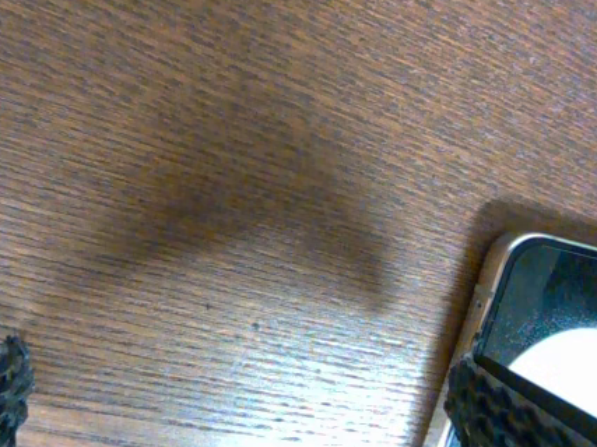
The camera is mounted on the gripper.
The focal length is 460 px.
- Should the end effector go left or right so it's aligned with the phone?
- right
